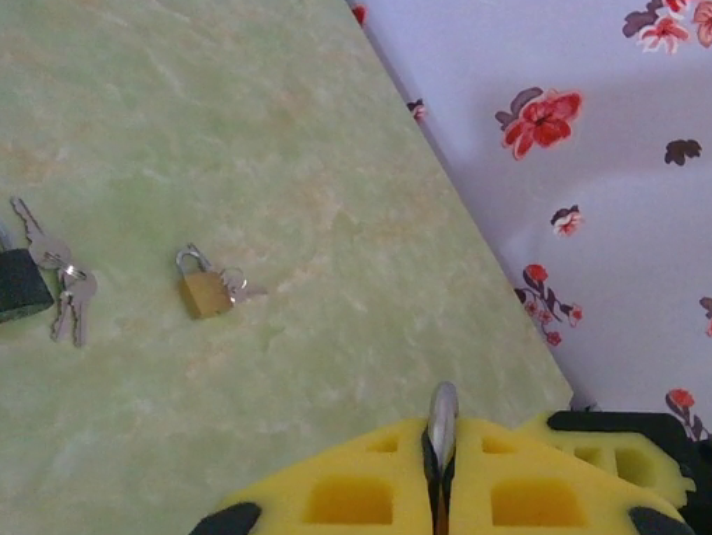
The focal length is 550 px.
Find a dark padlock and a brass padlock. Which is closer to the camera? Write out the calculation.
Dark padlock: pixel (18, 290), depth ≈ 23.0 cm
Brass padlock: pixel (204, 294), depth ≈ 31.2 cm
Comparison: 23.0 < 31.2
Closer: dark padlock
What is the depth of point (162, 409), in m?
0.266
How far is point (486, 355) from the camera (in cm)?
56.6
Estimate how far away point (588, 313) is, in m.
0.746
